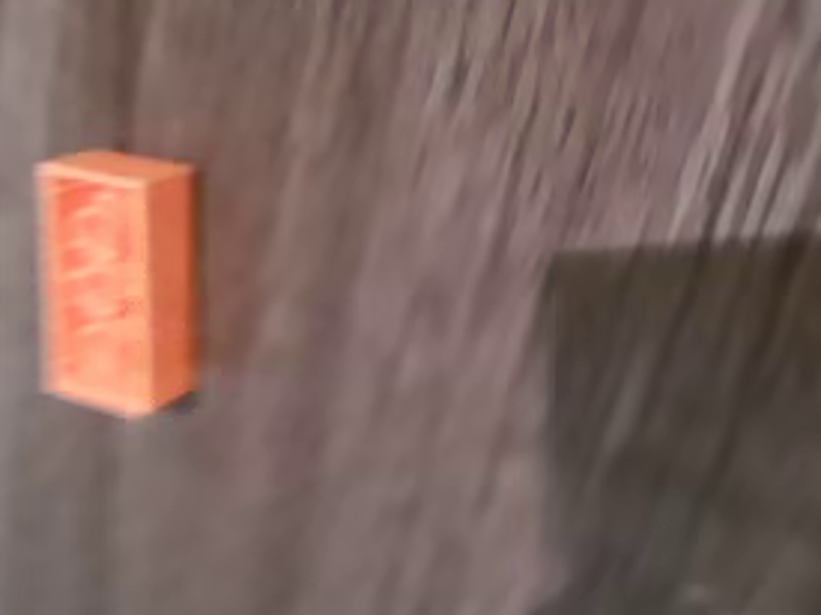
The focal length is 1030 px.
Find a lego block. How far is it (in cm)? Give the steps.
Position in the image: (114, 282)
Edges: (39, 286), (197, 283)
Size in the image = √((197 − 39)² + (286 − 283)²) = 158 px
Actual size ≈ 2.1 cm
Distance from the camera = focal length × actual size ÷ size in the image = 1030 × 2.1 ÷ 158 = 13.7 cm
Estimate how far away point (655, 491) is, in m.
0.124
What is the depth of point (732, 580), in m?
0.123
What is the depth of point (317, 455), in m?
0.143
